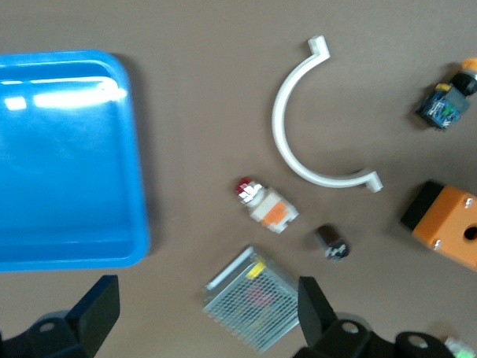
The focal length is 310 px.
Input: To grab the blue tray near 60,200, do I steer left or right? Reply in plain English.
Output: The blue tray near 60,200 lies to the gripper's left.
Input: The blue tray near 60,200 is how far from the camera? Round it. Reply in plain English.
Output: From the lens, the blue tray near 60,200 is about 40 cm away.
